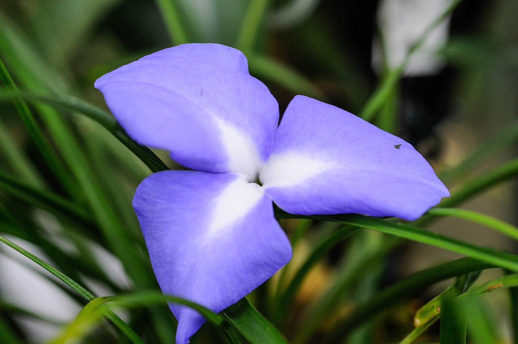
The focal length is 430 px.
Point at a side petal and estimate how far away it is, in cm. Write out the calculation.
Position in the image: (346, 166)
Edges: (274, 147), (449, 195)
Span in pixels = sqrt((449 - 274)^2 + (195 - 147)^2) = 181 px
True span: about 3.0 cm
Distance from the camera = focal length * true span / span in pixels = 430 * 3.0 / 181 = 7.1 cm
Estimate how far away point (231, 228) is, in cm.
6.7
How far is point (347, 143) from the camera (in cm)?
7.3
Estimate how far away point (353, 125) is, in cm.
7.4
